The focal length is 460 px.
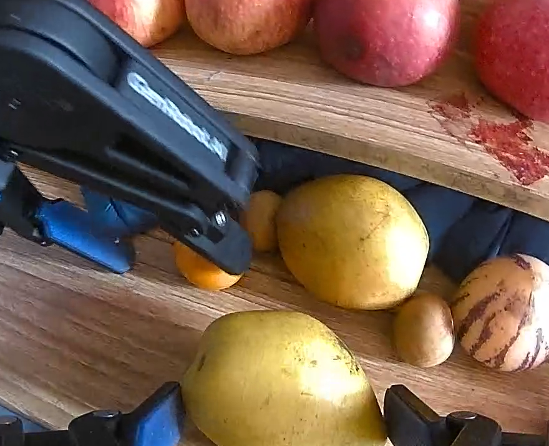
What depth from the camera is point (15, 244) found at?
23.9 centimetres

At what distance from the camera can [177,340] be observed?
19.8 cm

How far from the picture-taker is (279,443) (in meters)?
0.112

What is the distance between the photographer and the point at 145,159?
119mm

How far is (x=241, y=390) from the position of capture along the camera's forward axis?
115 millimetres

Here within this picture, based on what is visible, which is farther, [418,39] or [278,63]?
[278,63]

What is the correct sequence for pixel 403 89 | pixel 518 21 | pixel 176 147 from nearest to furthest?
1. pixel 176 147
2. pixel 518 21
3. pixel 403 89

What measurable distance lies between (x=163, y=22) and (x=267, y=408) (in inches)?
7.84

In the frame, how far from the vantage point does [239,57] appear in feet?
0.750

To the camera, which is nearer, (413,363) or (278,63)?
(413,363)

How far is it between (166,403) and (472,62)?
21.3 centimetres

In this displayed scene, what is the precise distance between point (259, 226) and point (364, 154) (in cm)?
6.0

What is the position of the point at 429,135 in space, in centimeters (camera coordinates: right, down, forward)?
(6.3, -3.7, 18.4)

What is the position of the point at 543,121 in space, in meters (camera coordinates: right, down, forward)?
(0.126, -0.052, 0.193)

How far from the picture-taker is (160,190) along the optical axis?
129mm

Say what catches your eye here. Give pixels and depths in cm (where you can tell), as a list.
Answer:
- kiwi (423,329): 17.4 cm
- orange (205,272)

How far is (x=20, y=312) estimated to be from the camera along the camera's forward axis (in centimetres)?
20.9

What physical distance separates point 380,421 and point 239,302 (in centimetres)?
10.3
